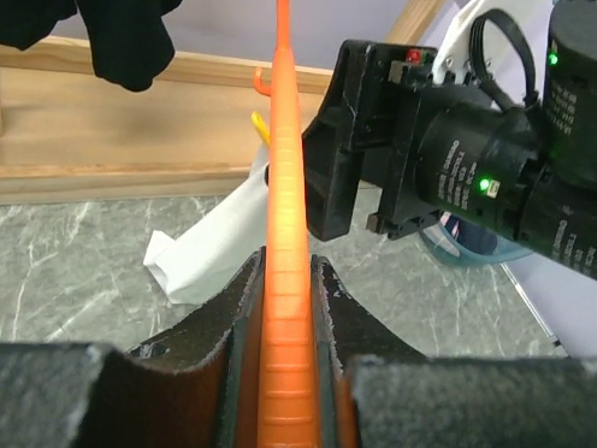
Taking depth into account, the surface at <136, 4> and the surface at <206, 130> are 30.6 cm apart.
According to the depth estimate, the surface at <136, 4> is 40.8 cm from the camera.
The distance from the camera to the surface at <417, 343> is 65.1 cm.
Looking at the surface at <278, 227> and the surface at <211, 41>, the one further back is the surface at <211, 41>.
